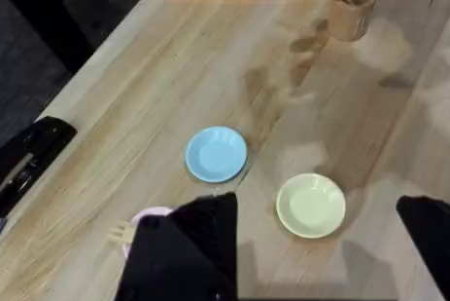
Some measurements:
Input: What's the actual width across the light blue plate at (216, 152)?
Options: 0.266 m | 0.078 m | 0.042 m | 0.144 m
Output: 0.078 m
